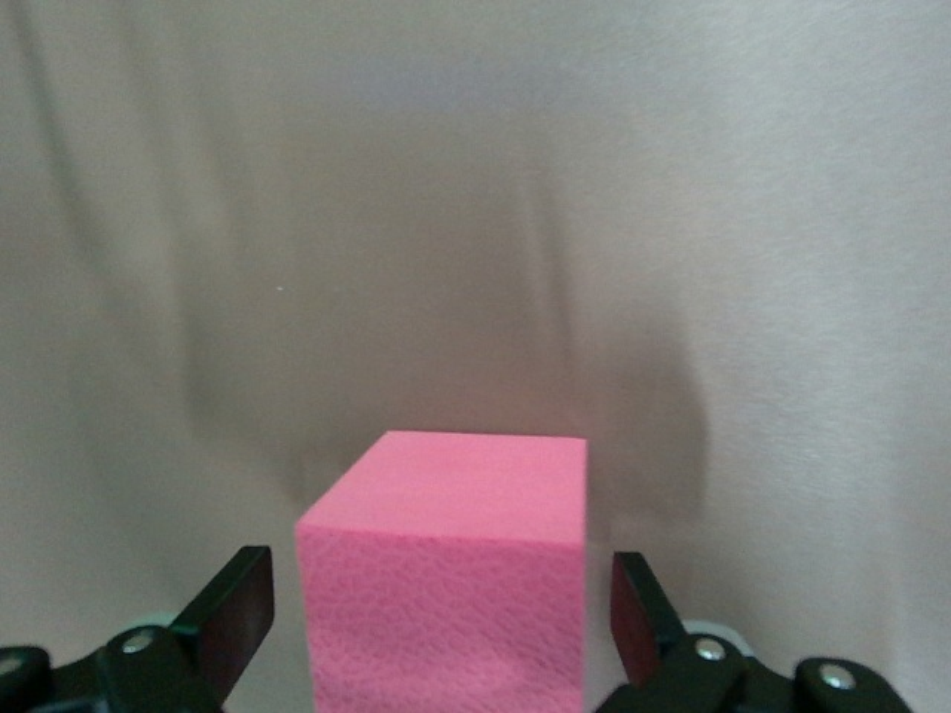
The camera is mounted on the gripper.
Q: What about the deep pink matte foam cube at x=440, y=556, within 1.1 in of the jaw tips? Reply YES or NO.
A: NO
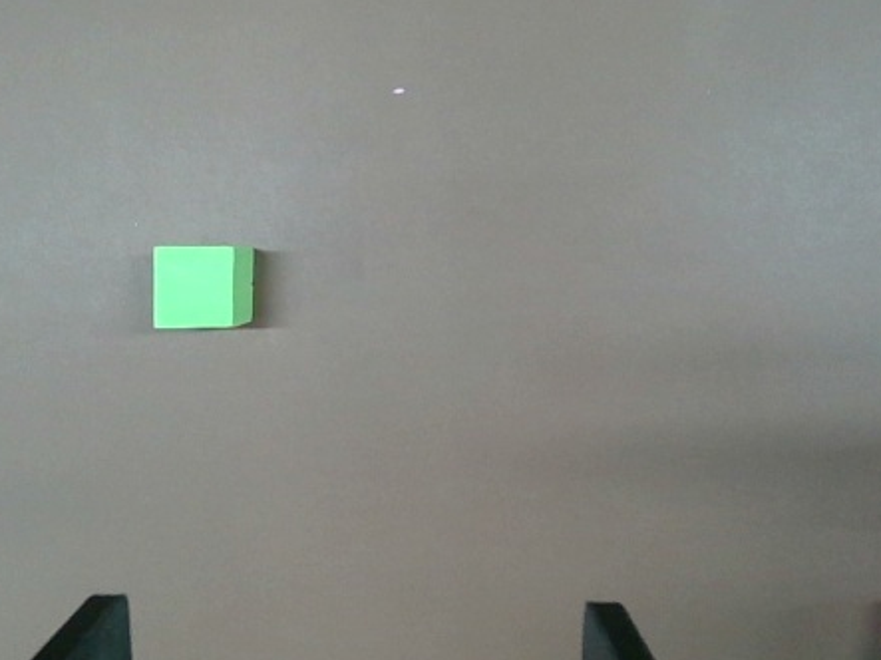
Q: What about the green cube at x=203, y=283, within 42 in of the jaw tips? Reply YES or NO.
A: YES
